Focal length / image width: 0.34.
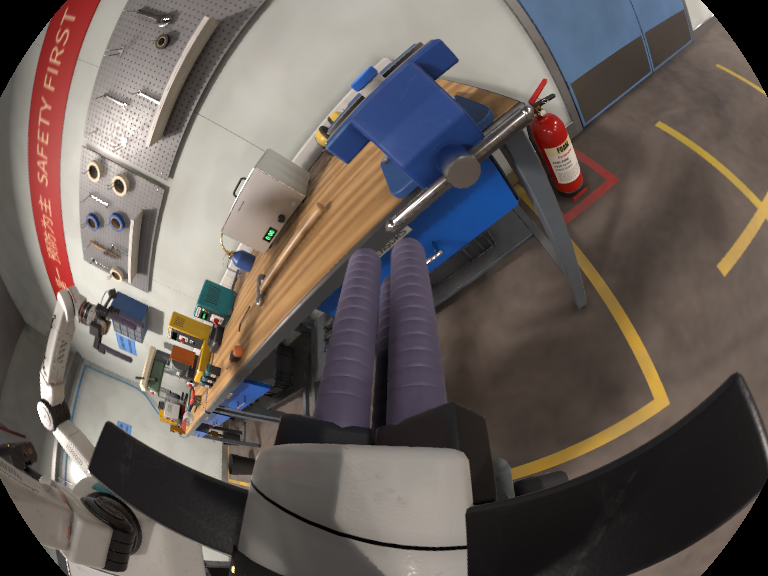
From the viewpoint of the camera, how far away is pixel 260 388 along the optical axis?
78.0 cm

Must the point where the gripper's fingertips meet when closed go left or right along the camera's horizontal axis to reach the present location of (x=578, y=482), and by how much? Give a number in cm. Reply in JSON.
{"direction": "right", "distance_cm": 2.2}

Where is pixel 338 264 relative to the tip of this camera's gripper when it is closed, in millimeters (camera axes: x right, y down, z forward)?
(-71, -20, 239)

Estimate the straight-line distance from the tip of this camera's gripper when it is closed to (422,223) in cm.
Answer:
25.4

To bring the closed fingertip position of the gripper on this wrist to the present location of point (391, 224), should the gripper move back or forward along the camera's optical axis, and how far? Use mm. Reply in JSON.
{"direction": "forward", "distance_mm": 73}

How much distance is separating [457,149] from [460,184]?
28 millimetres

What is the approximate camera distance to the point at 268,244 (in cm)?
78.7

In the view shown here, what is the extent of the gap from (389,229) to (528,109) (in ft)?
0.51

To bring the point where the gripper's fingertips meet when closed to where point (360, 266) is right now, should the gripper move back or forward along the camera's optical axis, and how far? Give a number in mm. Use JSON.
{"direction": "back", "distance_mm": 25}

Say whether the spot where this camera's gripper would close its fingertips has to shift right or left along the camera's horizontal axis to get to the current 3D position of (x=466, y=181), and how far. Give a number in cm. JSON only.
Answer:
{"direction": "right", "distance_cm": 6.0}

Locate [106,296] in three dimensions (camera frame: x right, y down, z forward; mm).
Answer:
(-2210, 68, 1196)

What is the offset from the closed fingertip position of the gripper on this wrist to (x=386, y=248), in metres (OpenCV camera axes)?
(0.001, -0.047, 0.261)

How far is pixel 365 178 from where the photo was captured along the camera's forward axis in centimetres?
43.4

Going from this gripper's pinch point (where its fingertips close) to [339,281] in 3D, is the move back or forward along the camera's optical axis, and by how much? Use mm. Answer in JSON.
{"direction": "forward", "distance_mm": 263}

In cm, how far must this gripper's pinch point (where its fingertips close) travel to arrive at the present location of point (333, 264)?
25.8

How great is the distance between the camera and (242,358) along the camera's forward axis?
1.999 ft

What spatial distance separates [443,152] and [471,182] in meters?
0.03

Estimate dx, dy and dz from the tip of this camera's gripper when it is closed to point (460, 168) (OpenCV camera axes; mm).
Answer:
(54, -74, 32)

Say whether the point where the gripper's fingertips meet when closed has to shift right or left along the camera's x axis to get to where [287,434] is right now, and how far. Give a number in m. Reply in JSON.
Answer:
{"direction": "left", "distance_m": 0.027}

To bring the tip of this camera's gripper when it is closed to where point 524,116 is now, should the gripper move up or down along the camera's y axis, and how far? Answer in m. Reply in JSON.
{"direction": "up", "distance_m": 0.116}
